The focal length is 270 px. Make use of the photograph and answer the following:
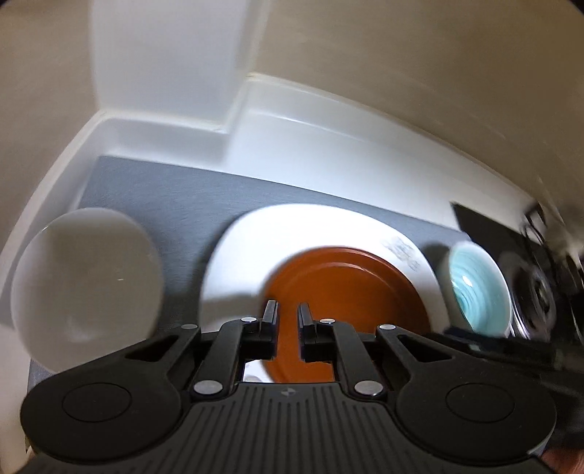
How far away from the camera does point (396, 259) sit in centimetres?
25.2

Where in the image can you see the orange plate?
[347, 284]

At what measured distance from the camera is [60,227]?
14.3 cm

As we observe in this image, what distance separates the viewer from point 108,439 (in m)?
0.04

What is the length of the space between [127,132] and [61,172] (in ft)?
0.29

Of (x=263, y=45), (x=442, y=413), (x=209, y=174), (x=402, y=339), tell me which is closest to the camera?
(x=442, y=413)

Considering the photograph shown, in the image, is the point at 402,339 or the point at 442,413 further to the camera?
the point at 402,339

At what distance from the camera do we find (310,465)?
38 mm

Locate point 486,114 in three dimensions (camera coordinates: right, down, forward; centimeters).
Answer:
(33.2, -22.0, 33.4)

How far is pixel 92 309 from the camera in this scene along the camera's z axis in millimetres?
163

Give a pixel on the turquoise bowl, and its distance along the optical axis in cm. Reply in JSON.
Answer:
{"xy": [475, 284], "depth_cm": 29.2}

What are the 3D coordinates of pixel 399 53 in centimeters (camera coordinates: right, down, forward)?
(14.9, -26.1, 28.3)

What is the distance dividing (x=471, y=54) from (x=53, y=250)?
0.52m

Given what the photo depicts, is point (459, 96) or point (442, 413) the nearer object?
point (442, 413)

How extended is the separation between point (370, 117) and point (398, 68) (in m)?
0.09

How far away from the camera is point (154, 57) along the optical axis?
0.593ft

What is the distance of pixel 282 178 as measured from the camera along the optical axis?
0.31 meters

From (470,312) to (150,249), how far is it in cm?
34.5

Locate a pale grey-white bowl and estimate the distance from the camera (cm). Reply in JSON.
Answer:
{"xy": [84, 277], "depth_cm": 15.8}

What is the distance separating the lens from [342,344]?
0.08 meters
